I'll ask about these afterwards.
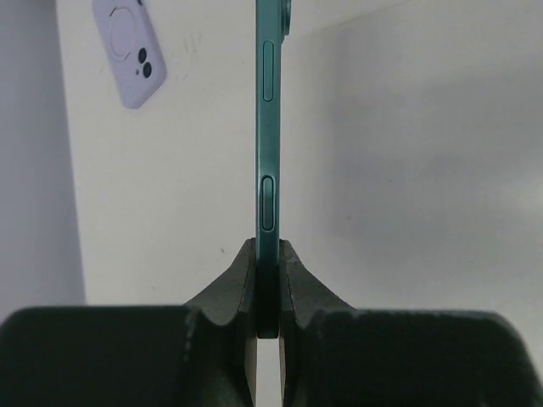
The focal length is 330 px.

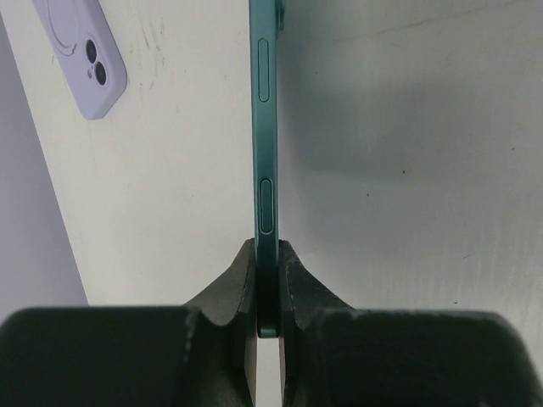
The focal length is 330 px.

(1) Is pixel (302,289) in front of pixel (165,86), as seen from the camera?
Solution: yes
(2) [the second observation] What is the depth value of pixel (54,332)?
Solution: approximately 3.3 cm
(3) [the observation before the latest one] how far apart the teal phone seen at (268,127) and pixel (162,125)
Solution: approximately 28.5 cm
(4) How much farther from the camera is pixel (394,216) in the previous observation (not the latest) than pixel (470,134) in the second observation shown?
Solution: 10.5 cm
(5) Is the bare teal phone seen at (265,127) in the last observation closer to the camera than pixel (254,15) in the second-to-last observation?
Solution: yes
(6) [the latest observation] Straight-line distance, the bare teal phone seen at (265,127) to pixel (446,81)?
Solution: approximately 6.9 cm
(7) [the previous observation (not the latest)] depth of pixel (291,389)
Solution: approximately 6.8 cm
